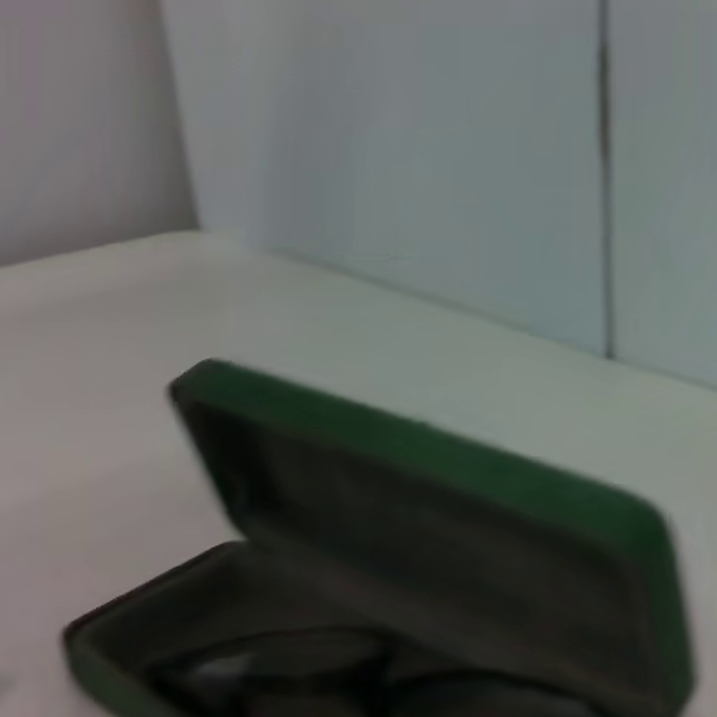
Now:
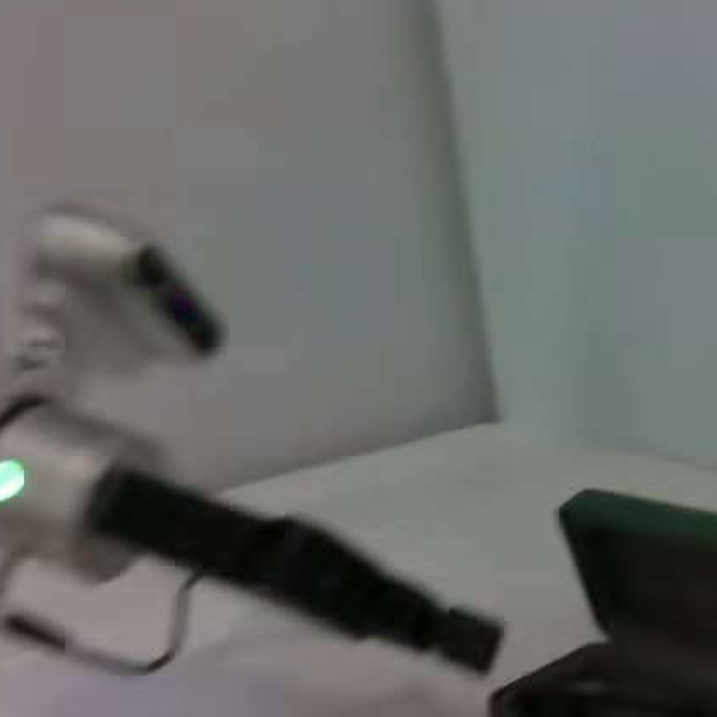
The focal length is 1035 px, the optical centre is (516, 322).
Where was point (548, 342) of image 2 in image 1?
[250, 139]
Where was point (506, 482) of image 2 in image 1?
[183, 310]
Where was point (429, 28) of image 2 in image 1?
out of view
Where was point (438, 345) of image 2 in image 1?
[120, 133]
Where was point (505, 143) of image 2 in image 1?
out of view
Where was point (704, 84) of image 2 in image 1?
out of view
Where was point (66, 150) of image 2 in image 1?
out of view
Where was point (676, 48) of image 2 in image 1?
out of view
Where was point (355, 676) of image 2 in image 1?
out of view
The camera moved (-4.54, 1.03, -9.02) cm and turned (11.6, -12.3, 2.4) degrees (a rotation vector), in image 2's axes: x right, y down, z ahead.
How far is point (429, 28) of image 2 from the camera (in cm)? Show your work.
In image 1: out of view, so can't triangulate
Estimated depth ≈ 81.4 cm
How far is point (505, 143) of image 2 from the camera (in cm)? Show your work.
In image 1: out of view, so can't triangulate
Estimated depth ≈ 73.4 cm
